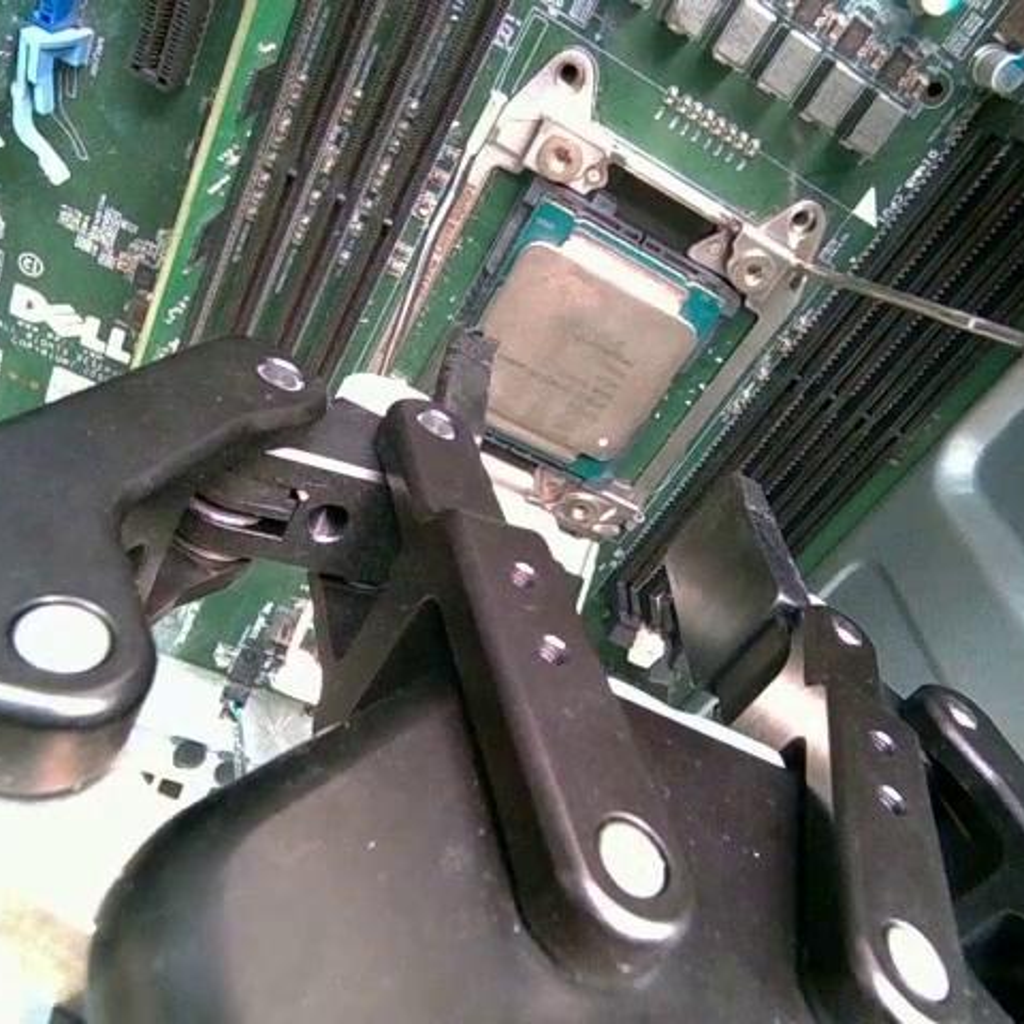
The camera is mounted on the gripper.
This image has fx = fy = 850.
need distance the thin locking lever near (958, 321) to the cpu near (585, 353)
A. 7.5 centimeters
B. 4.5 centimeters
A
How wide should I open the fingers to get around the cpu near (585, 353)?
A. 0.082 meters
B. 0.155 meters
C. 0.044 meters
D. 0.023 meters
C
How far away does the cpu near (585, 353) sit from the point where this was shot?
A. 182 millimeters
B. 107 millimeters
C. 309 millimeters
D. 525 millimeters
A
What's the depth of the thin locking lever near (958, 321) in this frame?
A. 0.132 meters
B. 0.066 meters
A
